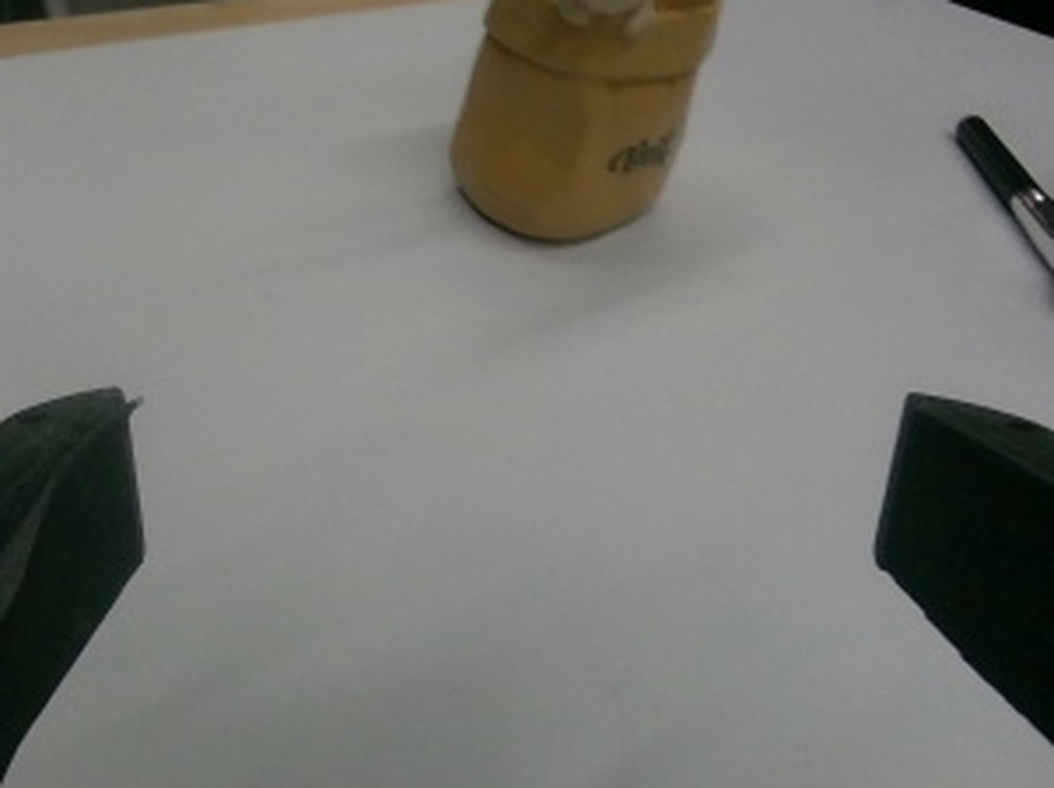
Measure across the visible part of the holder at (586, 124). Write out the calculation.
True span ≈ 7.4 cm
Edges: (475, 65), (684, 123)
Span in pixels = sqrt((684 - 475)^2 + (123 - 65)^2) = 217 px
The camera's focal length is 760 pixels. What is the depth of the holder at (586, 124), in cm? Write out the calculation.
Distance from the camera = focal length * true span / span in pixels = 760 * 7.4 / 217 = 25.9 cm
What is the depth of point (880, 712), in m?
0.157
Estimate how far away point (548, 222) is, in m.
0.259
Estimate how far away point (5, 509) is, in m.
0.065
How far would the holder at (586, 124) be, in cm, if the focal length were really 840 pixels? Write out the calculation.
Distance from the camera = focal length * true span / span in pixels = 840 * 7.4 / 217 = 28.6 cm
